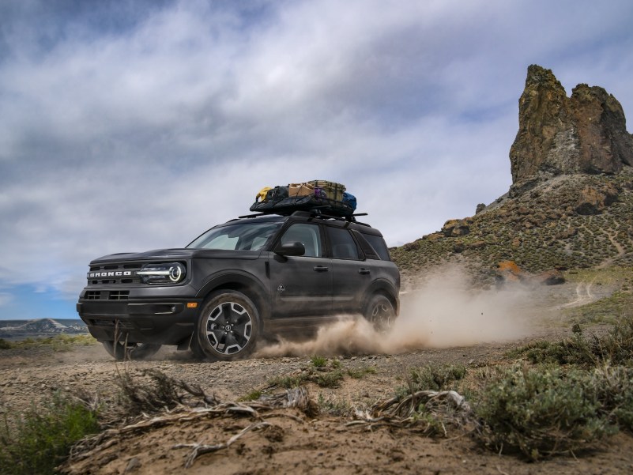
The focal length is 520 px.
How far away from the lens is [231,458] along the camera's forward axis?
2442mm

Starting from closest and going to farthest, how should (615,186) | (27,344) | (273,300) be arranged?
(273,300)
(27,344)
(615,186)

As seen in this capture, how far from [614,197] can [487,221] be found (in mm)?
15602

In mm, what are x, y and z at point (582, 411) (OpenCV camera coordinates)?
(1411, 922, 2709)

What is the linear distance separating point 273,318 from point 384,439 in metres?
4.37

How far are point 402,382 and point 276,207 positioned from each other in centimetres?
433

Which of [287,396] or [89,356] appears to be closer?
[287,396]

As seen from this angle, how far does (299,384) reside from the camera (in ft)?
14.9

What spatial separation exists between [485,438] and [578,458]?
1.39 ft

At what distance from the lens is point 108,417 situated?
10.5ft

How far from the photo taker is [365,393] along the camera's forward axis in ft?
14.2

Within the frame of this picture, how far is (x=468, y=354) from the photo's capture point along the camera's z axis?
23.5ft

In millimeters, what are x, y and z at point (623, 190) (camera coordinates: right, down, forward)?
(38332, -5823, 63802)

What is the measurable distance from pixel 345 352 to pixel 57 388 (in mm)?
4530

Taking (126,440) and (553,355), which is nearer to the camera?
(126,440)

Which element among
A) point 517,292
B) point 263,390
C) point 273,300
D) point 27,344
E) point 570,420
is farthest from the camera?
point 517,292

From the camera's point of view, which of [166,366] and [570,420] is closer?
[570,420]

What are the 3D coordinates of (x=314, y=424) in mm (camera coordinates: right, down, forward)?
(-13, 1046, 2903)

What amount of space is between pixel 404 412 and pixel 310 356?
12.9ft

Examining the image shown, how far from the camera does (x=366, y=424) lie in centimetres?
284

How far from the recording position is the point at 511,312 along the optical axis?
25946 millimetres

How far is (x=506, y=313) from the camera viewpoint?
79.4 ft

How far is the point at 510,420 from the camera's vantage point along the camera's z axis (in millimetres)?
2642
